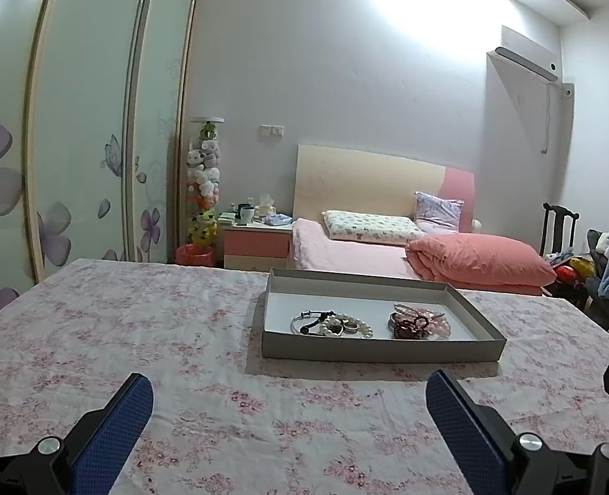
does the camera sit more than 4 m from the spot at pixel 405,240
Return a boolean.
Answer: false
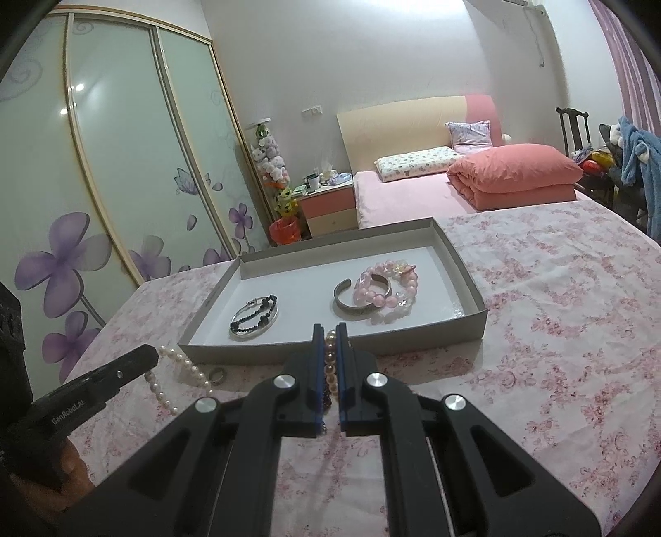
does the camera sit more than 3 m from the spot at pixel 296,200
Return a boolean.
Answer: false
